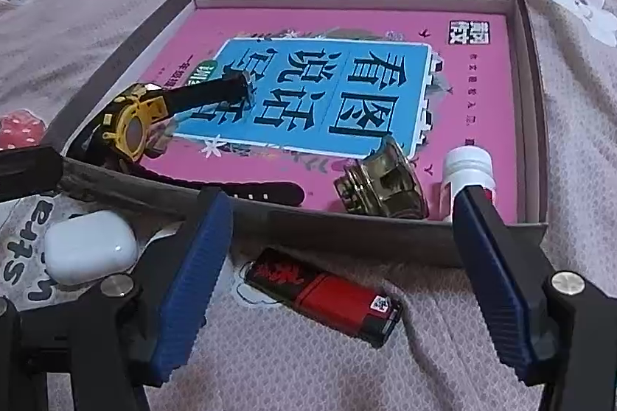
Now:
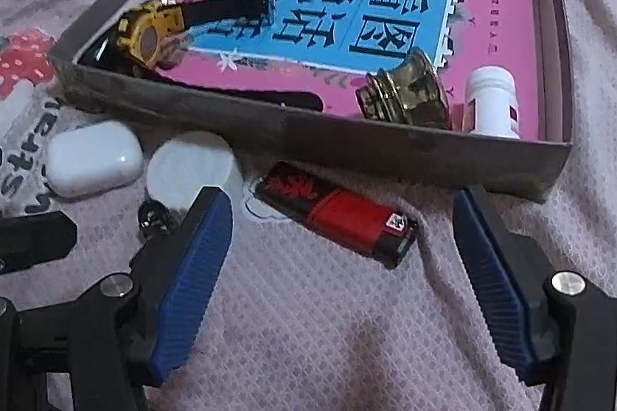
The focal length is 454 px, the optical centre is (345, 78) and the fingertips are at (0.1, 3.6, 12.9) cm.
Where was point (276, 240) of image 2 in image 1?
[267, 324]
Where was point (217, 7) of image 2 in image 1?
[198, 93]
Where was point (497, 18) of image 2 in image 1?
[475, 86]
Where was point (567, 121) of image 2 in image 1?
[544, 196]
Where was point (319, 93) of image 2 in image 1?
[299, 182]
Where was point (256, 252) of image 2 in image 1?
[248, 335]
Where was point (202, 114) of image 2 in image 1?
[188, 206]
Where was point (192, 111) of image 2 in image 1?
[178, 203]
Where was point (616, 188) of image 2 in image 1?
[598, 254]
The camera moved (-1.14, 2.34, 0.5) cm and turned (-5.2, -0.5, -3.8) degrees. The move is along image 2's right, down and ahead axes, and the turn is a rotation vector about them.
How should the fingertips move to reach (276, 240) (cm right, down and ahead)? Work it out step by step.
Same point in image 1: (267, 324)
Lens distortion: too large to triangulate
Estimated depth ≈ 19.9 cm
Right of the camera ≈ -3.2 cm
Down from the camera ≈ 7.5 cm
Offset = (right, down, depth) - fingertips = (-3.2, 7.5, 19.9) - (0.1, 3.6, 12.9) = (-3.3, 3.9, 7.0) cm
Would closing now pinch that exact spot? no
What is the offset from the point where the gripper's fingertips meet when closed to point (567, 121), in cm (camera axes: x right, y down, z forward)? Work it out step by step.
Same point in image 1: (544, 196)
Lens distortion: too large to triangulate
Estimated depth ≈ 18.6 cm
Right of the camera ≈ 10.0 cm
Down from the camera ≈ 1.9 cm
Offset = (right, down, depth) - fingertips = (10.0, 1.9, 18.6) - (0.1, 3.6, 12.9) = (9.9, -1.7, 5.7) cm
Would closing now pinch that exact spot? no
